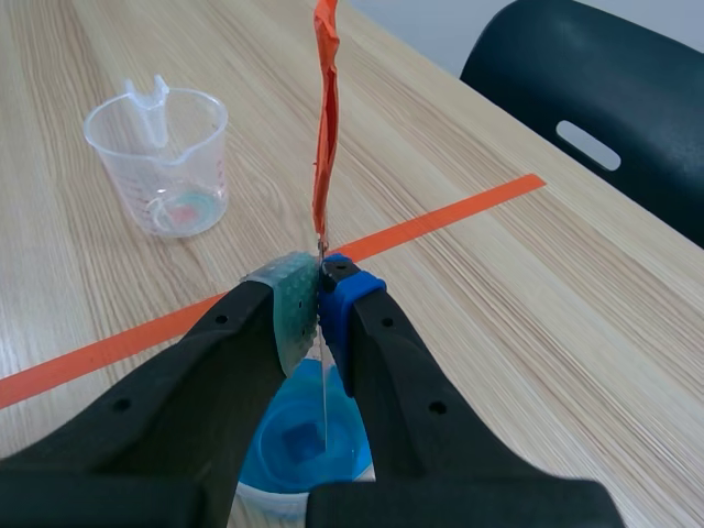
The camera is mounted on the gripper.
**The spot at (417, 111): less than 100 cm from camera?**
Yes

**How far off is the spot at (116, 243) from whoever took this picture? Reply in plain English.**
Measured from the camera, the spot at (116, 243) is 33.4 cm away.

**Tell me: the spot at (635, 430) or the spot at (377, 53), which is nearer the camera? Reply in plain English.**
In the depth comparison of the spot at (635, 430) and the spot at (377, 53), the closer one is the spot at (635, 430).

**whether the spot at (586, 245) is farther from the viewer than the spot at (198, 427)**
Yes

